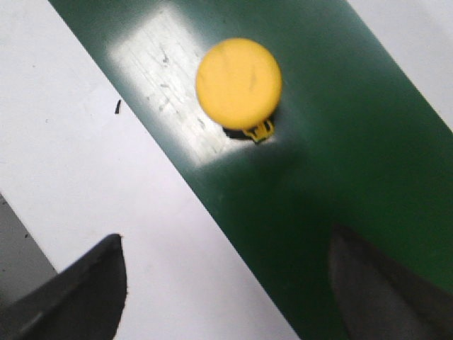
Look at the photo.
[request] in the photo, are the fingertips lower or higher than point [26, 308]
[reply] The fingertips are higher in the photo.
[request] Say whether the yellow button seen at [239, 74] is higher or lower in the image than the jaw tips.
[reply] In the image, the yellow button seen at [239, 74] appears higher than the jaw tips.
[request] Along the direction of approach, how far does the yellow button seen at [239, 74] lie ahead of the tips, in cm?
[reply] Ignoring sideways offset, the yellow button seen at [239, 74] is ahead of the fingertips along the gripper's axis by 6.2 cm.
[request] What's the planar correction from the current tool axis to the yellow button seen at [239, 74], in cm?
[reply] To line the gripper up with the yellow button seen at [239, 74] in its own frame, it should move 0.3 cm right and 5.2 cm up.
